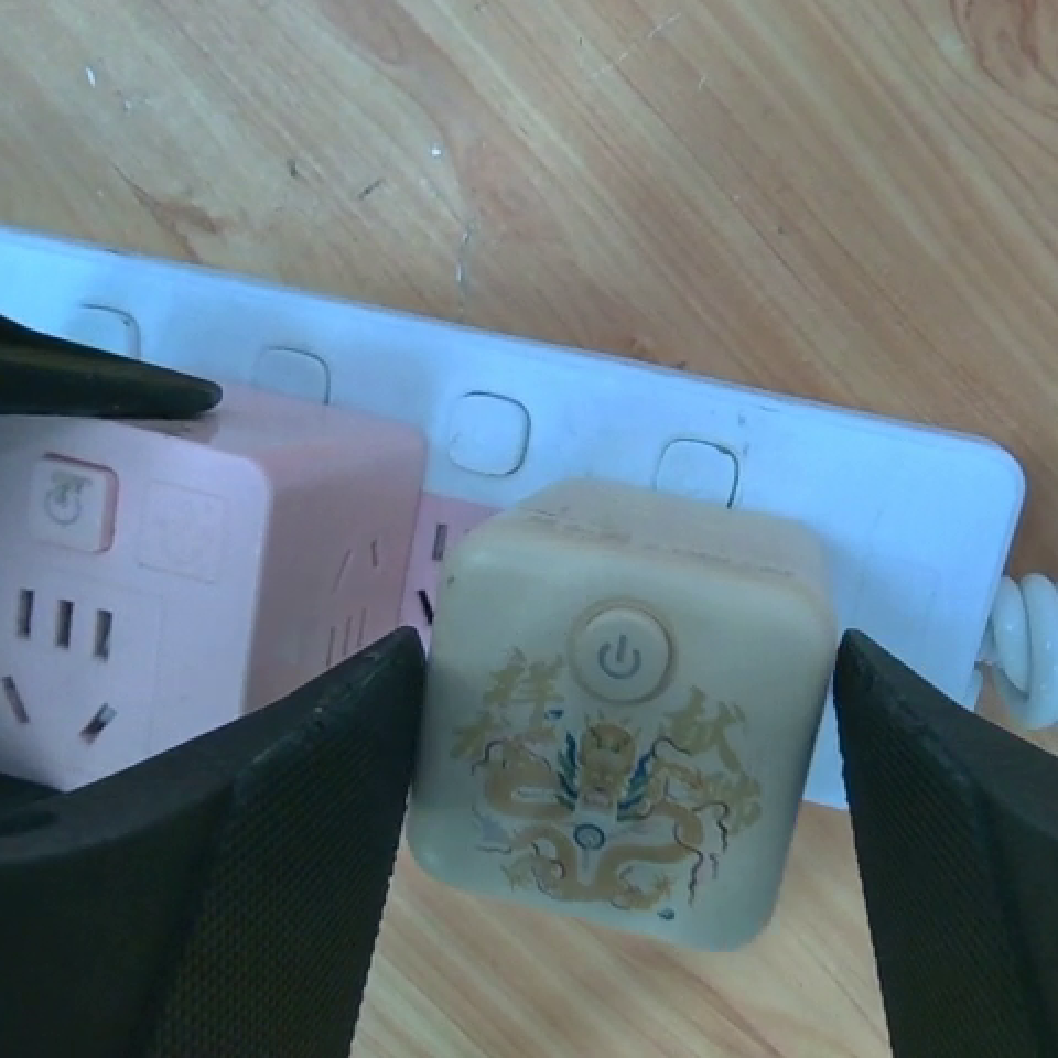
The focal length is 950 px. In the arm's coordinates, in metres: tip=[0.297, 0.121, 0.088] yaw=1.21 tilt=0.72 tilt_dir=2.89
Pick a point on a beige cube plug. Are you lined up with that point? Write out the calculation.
Beige cube plug: at (631, 655)
Spot straight below the gripper: (628, 648)
Offset right in the image ≈ 0.004 m
Offset up in the image ≈ 0.005 m
Image right, in the arm's axes = (cos(yaw), sin(yaw)) = (cos(1.21), sin(1.21)) = (0.353, 0.936)
Image up, in the arm's axes = (-sin(yaw), cos(yaw)) = (-0.936, 0.353)
Move = offset right × image right + offset up × image up = 0.004 × (0.353, 0.936) + 0.005 × (-0.936, 0.353) = (-0.003, 0.006) m
Goal = tip + move = (0.297, 0.121) + (-0.003, 0.006) = (0.294, 0.127) m
Length of the move = √((-0.003)² + 0.006²) = 0.007 m
Lined up (within 0.02 m)? 0.007 < 0.02, so yes
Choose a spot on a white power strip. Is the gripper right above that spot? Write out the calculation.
White power strip: at (541, 413)
Spot straight below the gripper: (628, 648)
Offset right in the image ≈ -0.022 m
Offset up in the image ≈ 0.036 m
Image right, in the arm's axes = (cos(yaw), sin(yaw)) = (cos(1.21), sin(1.21)) = (0.353, 0.936)
Image up, in the arm's axes = (-sin(yaw), cos(yaw)) = (-0.936, 0.353)
Move = offset right × image right + offset up × image up = -0.022 × (0.353, 0.936) + 0.036 × (-0.936, 0.353) = (-0.041, -0.008) m
Goal = tip + move = (0.297, 0.121) + (-0.041, -0.008) = (0.256, 0.113) m
Length of the move = √((-0.041)² + (-0.008)²) = 0.042 m
Lined up (within 0.02 m)? 0.042 ≥ 0.02, so no
